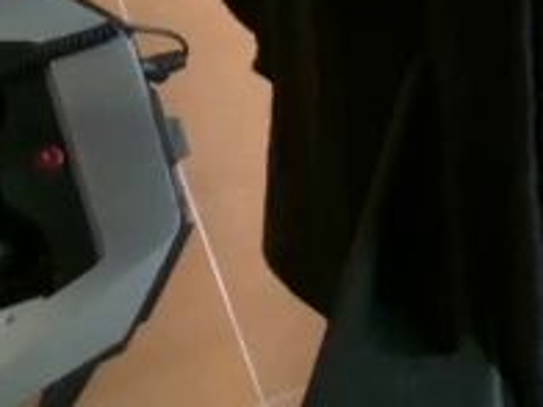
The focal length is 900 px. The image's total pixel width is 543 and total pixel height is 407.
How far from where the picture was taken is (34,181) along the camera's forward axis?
1.101 m

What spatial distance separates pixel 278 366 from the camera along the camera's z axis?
51.28 inches

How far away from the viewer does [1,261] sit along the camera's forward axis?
3.726 ft

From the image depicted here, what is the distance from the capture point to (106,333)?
110.7 centimetres

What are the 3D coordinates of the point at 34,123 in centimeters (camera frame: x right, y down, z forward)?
(-26.4, -9.5, 108.9)

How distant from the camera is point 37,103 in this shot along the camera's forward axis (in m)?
1.084

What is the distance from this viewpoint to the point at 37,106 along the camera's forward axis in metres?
1.085

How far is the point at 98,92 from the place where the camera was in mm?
1079

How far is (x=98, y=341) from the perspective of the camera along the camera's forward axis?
43.63 inches

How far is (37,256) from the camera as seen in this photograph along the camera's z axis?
113.7 cm
